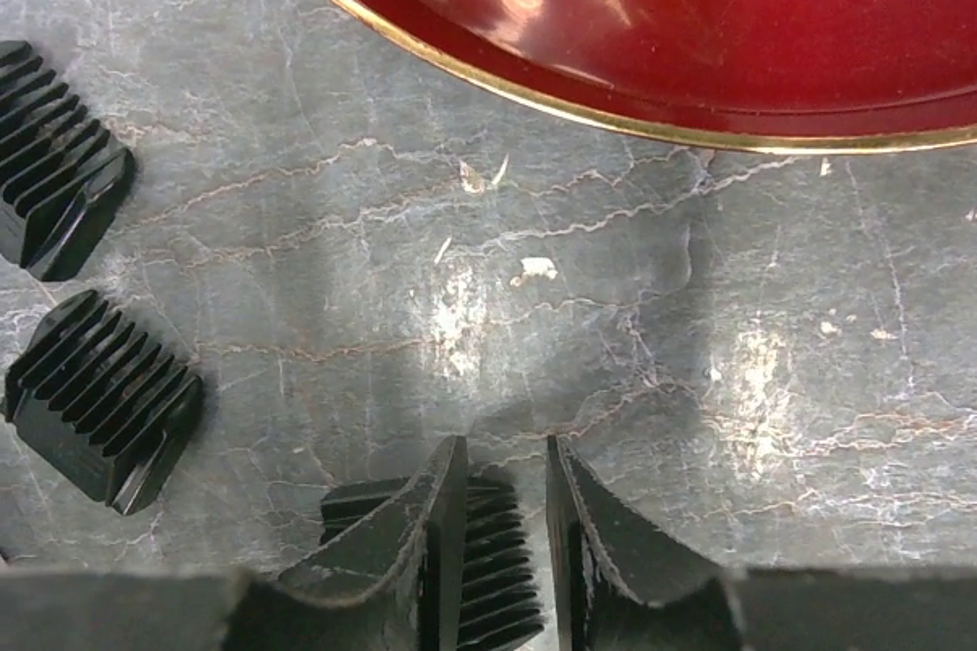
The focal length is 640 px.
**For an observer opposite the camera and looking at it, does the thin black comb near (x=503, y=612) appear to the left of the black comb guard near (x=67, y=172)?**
Yes.

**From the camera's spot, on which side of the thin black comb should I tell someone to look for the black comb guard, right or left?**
Left.

